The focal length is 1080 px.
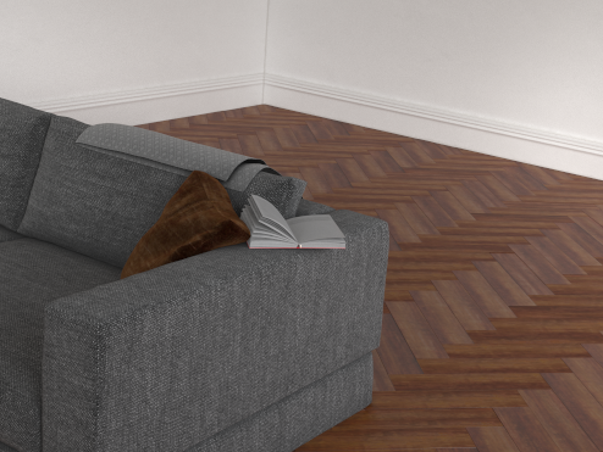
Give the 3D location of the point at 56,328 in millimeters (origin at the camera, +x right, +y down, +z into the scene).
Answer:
(-570, 240, 2593)

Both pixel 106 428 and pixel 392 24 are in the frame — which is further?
pixel 392 24

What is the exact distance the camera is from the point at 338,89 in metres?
8.03

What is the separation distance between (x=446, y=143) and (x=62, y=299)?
17.1 feet

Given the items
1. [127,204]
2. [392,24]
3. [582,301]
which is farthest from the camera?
[392,24]

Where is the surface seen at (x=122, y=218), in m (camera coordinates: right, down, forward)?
(-0.58, -0.02, 3.62)

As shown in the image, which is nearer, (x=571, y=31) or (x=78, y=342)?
(x=78, y=342)

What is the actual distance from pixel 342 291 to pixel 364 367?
35 cm

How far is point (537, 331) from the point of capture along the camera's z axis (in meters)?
4.33

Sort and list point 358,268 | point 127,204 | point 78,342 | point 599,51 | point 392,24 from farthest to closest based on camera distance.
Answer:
point 392,24 > point 599,51 > point 127,204 > point 358,268 > point 78,342

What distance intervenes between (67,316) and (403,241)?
298 cm

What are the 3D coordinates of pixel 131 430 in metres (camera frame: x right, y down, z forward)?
(-0.41, 0.50, 2.69)

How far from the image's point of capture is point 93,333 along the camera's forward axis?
2.53 metres

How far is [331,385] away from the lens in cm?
340

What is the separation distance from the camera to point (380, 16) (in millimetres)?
7694

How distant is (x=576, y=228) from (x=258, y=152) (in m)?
2.15

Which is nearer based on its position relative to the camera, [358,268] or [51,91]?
[358,268]

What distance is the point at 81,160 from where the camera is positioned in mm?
3775

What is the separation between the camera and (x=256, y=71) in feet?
27.5

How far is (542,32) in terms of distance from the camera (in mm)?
6958

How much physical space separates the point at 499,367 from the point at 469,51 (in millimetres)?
3771

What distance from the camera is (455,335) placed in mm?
4246

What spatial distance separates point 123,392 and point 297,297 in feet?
2.21
